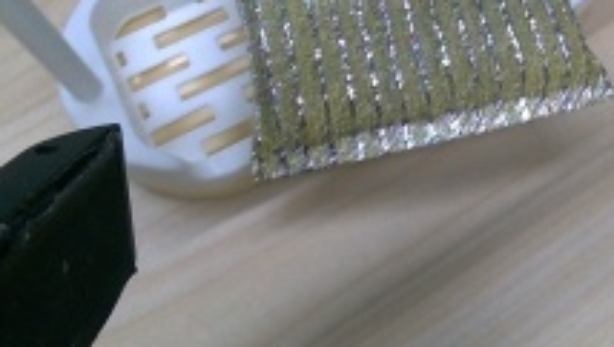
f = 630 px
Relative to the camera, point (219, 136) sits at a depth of 6.6 inches.
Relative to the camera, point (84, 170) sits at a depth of 3.1 inches.
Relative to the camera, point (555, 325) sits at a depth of 6.4 inches.
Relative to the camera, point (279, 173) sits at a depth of 6.0 inches.
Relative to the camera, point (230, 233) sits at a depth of 6.9 inches.
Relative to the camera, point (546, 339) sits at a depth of 6.3 inches.
